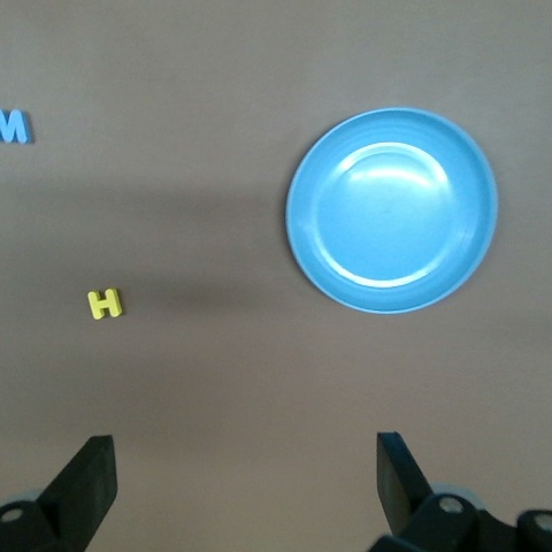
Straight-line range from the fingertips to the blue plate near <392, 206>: 33cm.
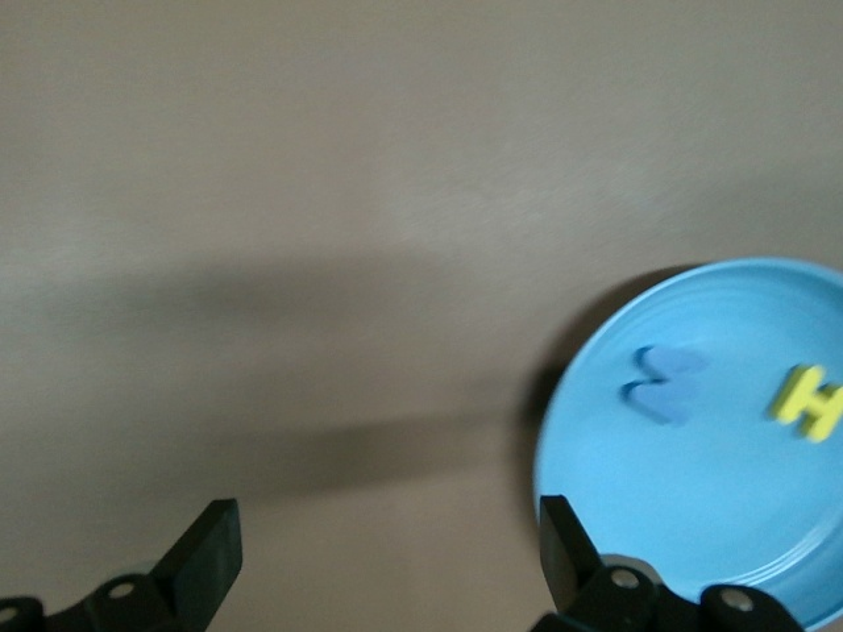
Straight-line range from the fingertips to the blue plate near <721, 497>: 20cm.
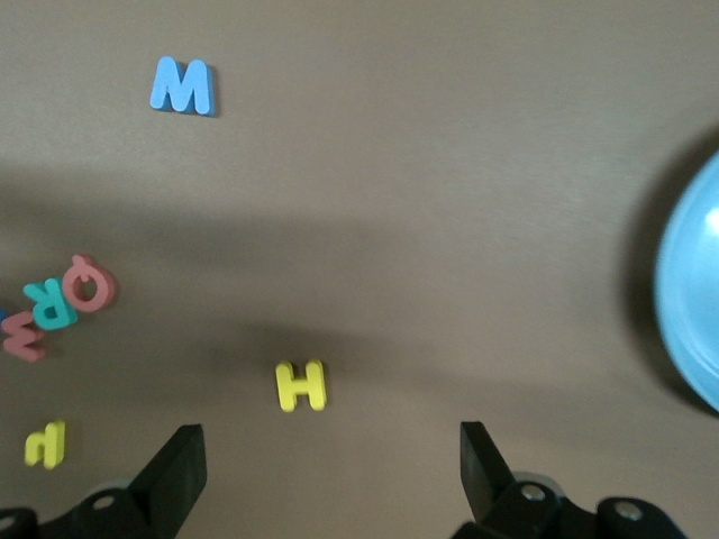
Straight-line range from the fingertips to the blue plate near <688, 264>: 23cm.
